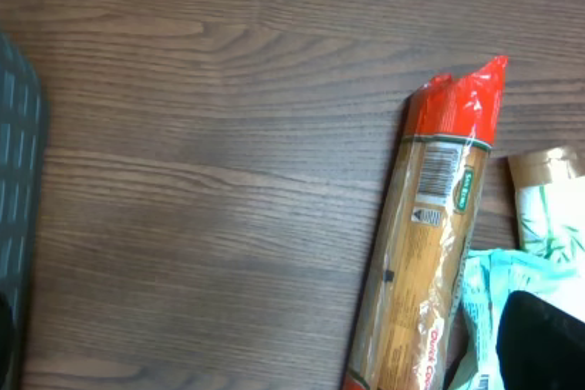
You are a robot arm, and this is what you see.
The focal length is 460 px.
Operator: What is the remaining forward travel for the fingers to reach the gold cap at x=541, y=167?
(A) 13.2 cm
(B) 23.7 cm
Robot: (B) 23.7 cm
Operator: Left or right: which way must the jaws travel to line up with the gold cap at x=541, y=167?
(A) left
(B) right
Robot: (B) right
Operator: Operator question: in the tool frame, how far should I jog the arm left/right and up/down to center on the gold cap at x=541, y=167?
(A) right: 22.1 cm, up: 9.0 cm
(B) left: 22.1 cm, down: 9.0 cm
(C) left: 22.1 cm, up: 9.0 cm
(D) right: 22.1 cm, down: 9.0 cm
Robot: (D) right: 22.1 cm, down: 9.0 cm
